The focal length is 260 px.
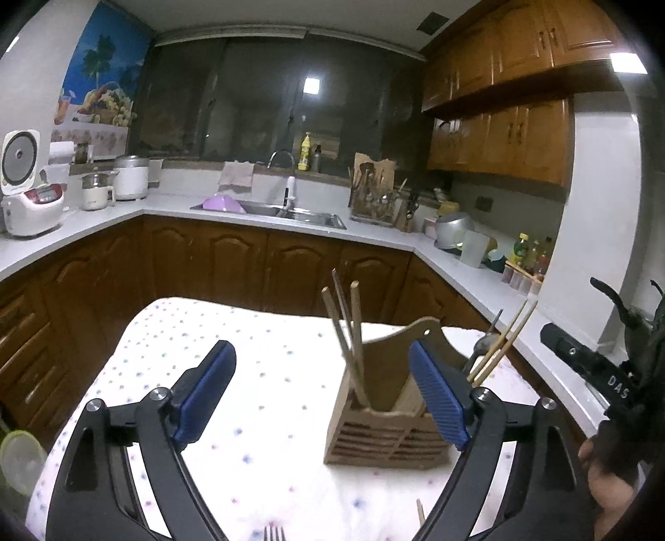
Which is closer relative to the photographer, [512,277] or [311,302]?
[512,277]

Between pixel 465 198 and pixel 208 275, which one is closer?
pixel 208 275

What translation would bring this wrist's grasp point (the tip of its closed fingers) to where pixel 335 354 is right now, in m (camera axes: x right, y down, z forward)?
(0.027, 0.107, 0.305)

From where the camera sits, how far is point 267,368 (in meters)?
0.379

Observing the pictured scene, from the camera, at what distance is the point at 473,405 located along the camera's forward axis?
0.068 metres

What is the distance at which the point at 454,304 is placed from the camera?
810 mm

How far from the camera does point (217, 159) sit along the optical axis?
5.429 ft

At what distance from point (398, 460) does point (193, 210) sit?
50.86 inches

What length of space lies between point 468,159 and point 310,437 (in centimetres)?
147.3

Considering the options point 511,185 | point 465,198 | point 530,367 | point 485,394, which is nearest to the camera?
point 485,394

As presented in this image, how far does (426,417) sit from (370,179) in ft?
4.747

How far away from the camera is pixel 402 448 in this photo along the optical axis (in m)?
0.219

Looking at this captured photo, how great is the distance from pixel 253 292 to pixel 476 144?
1439mm

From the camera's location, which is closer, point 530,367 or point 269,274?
point 530,367

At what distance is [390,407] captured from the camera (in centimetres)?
26.6

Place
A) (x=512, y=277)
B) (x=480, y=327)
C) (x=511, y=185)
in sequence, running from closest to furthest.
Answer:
1. (x=480, y=327)
2. (x=512, y=277)
3. (x=511, y=185)

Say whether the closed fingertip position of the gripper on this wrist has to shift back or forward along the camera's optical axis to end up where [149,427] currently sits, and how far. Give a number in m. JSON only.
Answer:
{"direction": "back", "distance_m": 0.077}

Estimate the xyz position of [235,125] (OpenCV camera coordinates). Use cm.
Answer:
(-62.4, -108.1, 158.7)

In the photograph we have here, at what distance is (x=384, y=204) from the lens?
150.1 centimetres

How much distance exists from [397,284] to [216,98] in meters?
1.834

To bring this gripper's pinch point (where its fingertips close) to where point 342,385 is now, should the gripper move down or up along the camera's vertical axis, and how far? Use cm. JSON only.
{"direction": "down", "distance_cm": 8.3}

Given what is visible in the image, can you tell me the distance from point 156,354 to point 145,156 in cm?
199.1

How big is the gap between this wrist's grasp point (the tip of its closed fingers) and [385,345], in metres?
0.139

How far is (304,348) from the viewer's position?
0.436m

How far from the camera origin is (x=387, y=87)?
151.6cm

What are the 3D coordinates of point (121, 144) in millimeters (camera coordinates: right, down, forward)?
(-1583, -1028, 1385)

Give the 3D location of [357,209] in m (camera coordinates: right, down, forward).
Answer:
(0.225, -0.386, 1.515)
